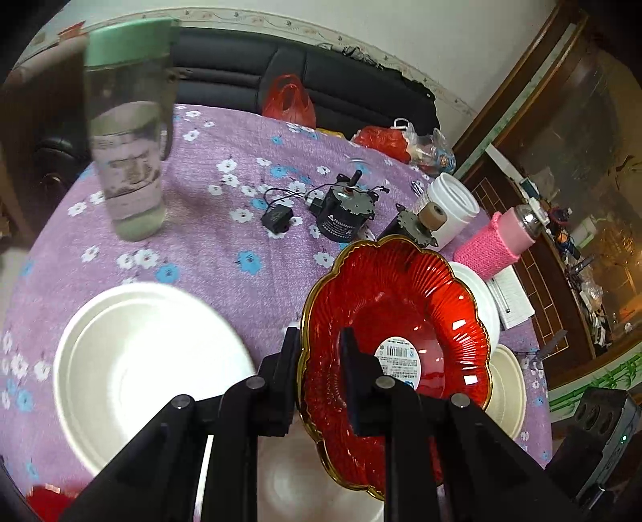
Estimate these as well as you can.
Q: Range to the large white bowl at <149, 374>, in inches? Roughly is fine. Say it as you would aloud.
A: Six inches
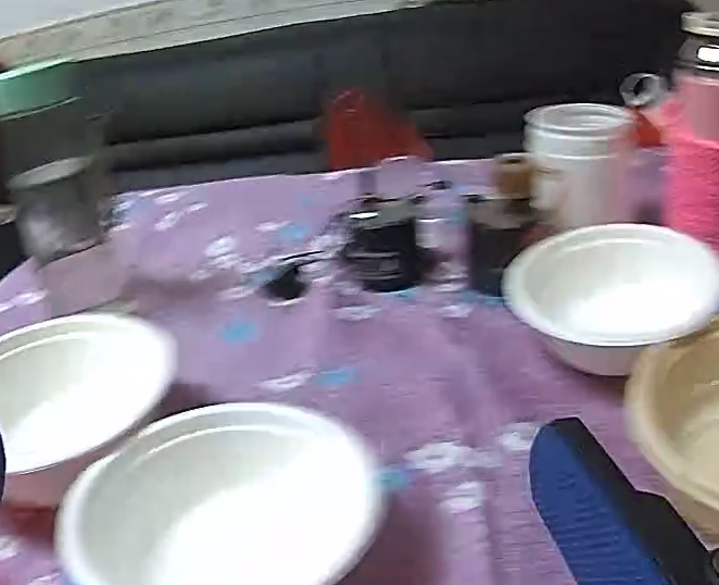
Q: Range to the pink flask at <718, 165>, in inches? Roughly is fine. Say it as you would aloud.
A: Sixteen inches
